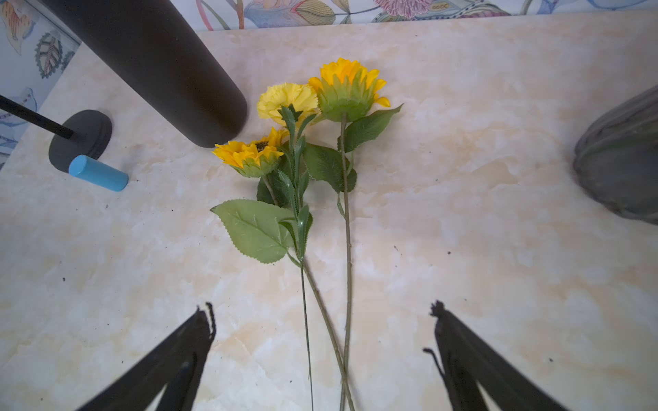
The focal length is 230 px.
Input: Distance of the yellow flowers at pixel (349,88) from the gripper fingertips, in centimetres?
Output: 21.9 centimetres
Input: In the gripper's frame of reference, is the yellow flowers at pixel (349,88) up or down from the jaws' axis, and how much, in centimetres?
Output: 7.5 centimetres up
